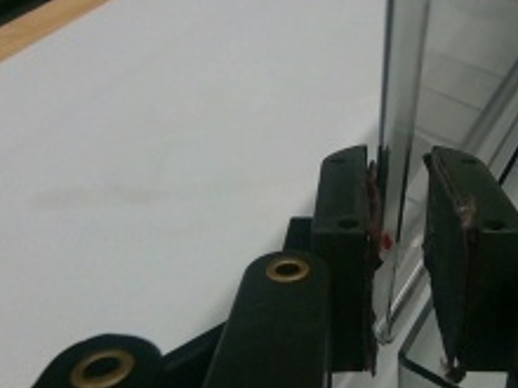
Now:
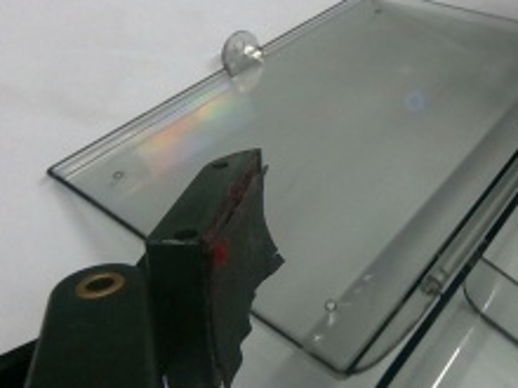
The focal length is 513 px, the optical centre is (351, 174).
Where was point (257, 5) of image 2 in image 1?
[264, 70]
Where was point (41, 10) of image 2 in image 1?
[90, 121]
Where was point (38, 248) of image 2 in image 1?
[127, 311]
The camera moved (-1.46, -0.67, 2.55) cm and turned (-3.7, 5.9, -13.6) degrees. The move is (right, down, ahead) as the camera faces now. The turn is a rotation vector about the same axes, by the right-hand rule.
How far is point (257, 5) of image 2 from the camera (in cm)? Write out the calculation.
Match in image 1: (264, 70)
Lens distortion: small
Without the rotation = (264, 70) rotated by (3.7, -5.9, 13.6) degrees = (239, 8)
Shift in x = 239 - 257 = -18 px
Pixels from centre = 239 - 351 = -112 px
Depth = (focal length * move right - pixels from centre * move ahead) / shift = (513 * (-1.46) - (-112) * 2.55) / (-18) = (-748.98 - (-285.6)) / (-18) = -463.38 / (-18) = 25.7 cm
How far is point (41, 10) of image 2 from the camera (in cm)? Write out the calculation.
Match in image 1: (90, 121)
Lens distortion: small
Without the rotation = (90, 121) rotated by (3.7, -5.9, 13.6) degrees = (42, 12)
Shift in y = 12 - 10 = 2 px, too small to triangulate
Depth ~ 22.2 cm
